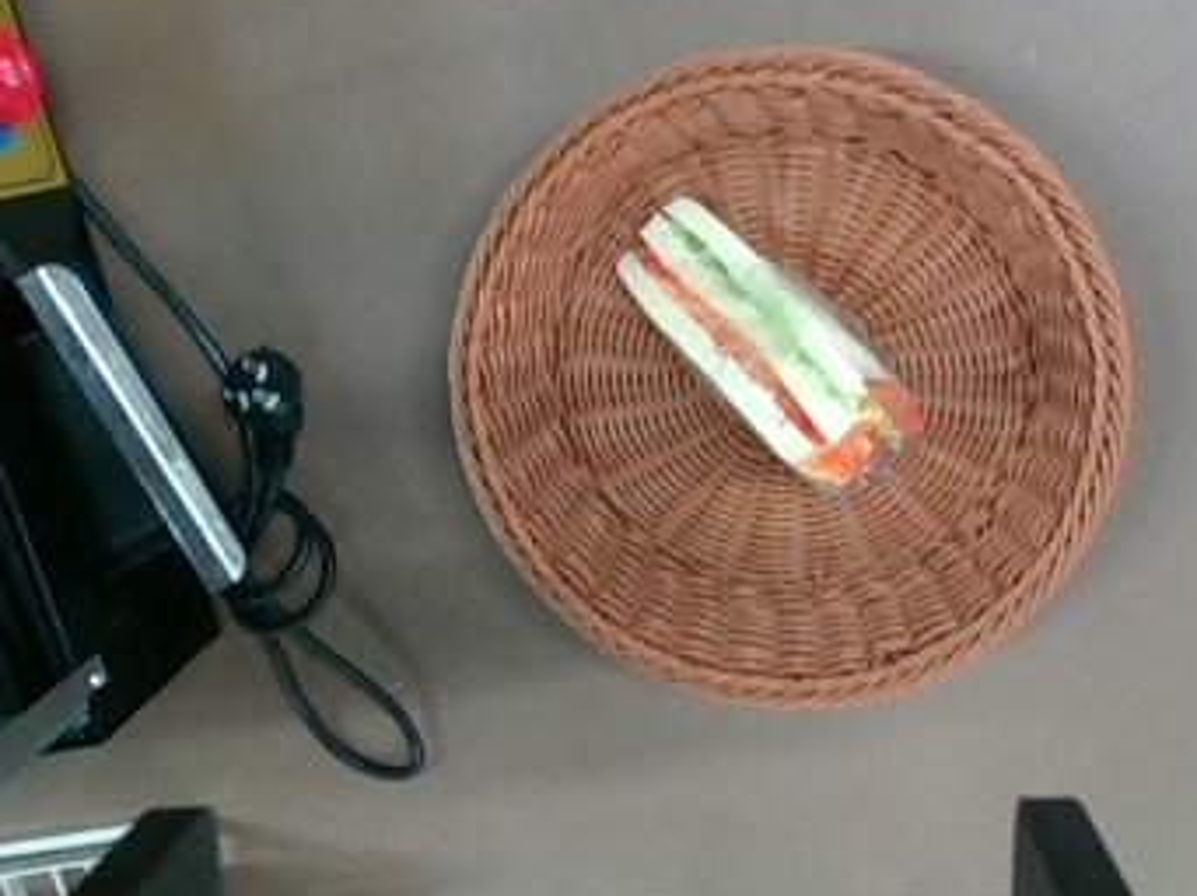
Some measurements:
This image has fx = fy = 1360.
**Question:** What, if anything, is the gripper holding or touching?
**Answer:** Nothing is visibly held.

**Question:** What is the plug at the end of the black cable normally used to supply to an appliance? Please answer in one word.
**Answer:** Electricity

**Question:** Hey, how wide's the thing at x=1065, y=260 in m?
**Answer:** 0.293 m

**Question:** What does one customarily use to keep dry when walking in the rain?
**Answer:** An umbrella or raincoat

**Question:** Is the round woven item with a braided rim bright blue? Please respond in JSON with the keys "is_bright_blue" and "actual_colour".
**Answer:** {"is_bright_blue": false, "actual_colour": "reddish-brown"}

